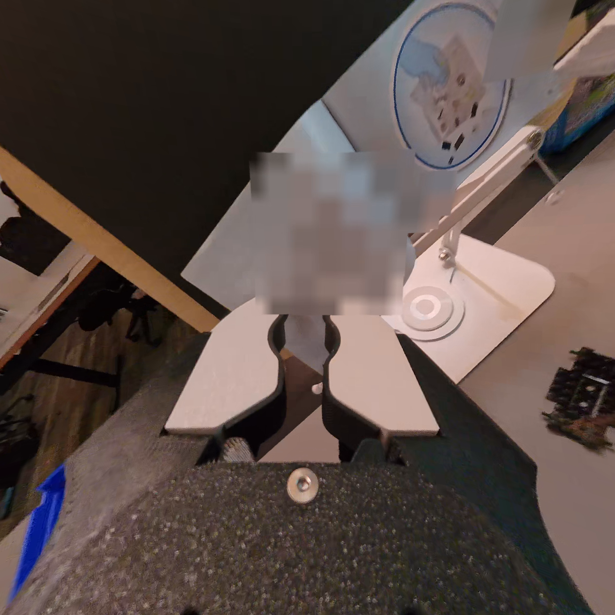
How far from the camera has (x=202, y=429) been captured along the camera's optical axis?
0.062 meters

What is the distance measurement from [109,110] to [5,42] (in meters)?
0.044

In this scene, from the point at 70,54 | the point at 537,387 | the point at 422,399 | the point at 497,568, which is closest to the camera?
the point at 497,568

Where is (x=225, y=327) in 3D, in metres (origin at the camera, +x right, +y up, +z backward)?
(-0.030, -0.007, -0.095)

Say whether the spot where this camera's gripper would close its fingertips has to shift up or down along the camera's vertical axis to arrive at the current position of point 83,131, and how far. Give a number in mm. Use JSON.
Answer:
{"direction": "up", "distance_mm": 84}

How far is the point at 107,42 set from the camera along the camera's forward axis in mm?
127

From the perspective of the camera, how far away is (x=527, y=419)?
0.242 metres

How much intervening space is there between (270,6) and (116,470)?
20.8 cm

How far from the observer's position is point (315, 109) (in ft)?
0.497

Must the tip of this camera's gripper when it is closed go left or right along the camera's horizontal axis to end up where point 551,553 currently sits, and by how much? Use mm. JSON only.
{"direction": "right", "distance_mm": 44}

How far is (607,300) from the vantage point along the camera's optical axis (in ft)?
0.820

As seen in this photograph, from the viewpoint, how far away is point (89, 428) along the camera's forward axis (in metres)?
2.005

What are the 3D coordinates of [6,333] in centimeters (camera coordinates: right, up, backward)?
(-176.7, -15.3, -151.4)

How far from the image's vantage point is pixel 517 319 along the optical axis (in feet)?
0.915

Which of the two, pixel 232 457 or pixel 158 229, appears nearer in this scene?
pixel 232 457

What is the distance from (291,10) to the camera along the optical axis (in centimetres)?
13.7

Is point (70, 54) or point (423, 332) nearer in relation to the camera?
point (70, 54)

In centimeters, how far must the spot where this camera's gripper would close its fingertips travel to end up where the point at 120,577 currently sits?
11.9

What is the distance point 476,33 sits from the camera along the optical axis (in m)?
0.155

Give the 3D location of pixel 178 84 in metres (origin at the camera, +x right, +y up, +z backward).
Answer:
(-0.069, 0.119, -0.138)

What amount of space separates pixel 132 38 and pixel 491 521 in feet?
0.744

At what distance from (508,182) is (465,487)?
0.444 m

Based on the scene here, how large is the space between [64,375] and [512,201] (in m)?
2.574

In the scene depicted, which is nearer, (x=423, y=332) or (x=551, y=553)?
(x=551, y=553)

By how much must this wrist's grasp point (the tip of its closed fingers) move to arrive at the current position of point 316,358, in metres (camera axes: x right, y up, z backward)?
(0.008, -0.044, -0.034)

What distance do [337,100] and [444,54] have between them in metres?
0.071

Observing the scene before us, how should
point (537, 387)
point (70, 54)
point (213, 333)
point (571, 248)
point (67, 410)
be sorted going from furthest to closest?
1. point (67, 410)
2. point (571, 248)
3. point (537, 387)
4. point (70, 54)
5. point (213, 333)
